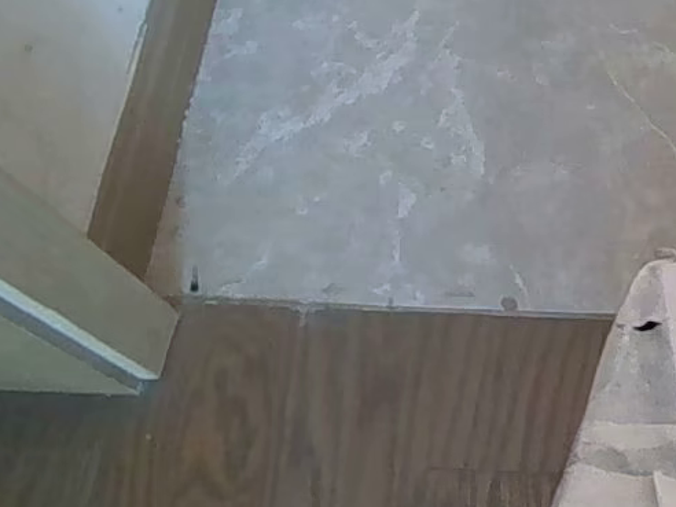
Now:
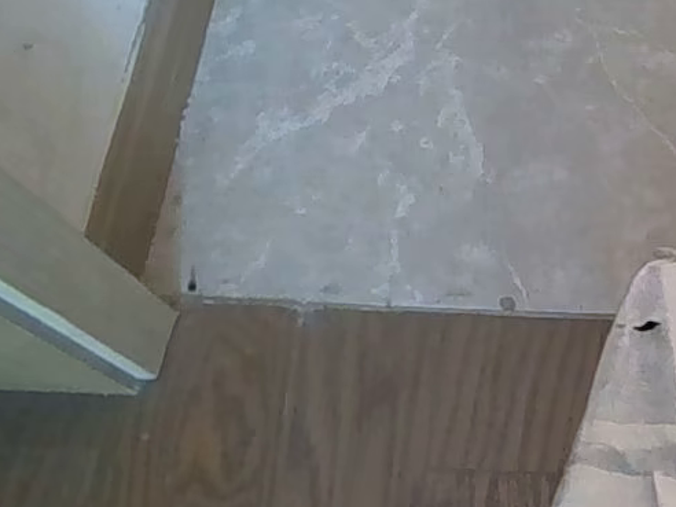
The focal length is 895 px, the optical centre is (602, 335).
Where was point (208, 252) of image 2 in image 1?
[210, 252]
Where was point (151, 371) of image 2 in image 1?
[154, 372]
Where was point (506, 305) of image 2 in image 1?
[507, 305]
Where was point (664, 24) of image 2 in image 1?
[665, 23]
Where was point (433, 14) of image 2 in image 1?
[434, 14]
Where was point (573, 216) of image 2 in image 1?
[574, 216]
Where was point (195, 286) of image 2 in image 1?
[198, 287]
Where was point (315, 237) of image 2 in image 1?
[316, 237]
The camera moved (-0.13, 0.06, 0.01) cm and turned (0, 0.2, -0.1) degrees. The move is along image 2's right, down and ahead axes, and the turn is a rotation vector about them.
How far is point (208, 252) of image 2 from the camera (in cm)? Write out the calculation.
Same point in image 1: (210, 252)
Lens distortion: small
With the camera's turn undone = (210, 252) rotated by (0, -0.2, 0.1) degrees = (206, 251)
Shift in x = 206 - 208 = -2 px, too small to triangulate
Depth: about 76.9 cm
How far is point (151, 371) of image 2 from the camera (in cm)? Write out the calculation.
Same point in image 1: (154, 372)
Lens distortion: small
With the camera's turn undone = (154, 372) rotated by (0, -0.2, 0.1) degrees = (150, 371)
Shift in x = 150 - 151 = -1 px, too small to triangulate
Depth: about 70.8 cm
